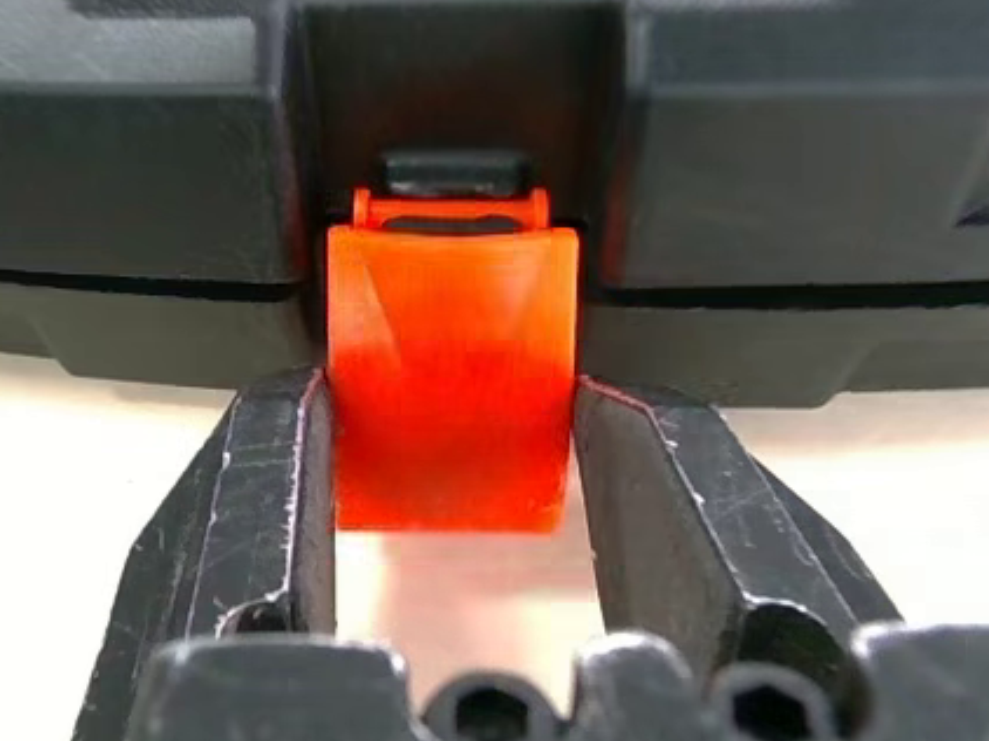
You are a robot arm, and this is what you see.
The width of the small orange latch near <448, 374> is 3 centimeters.
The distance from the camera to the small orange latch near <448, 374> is 10 centimeters.
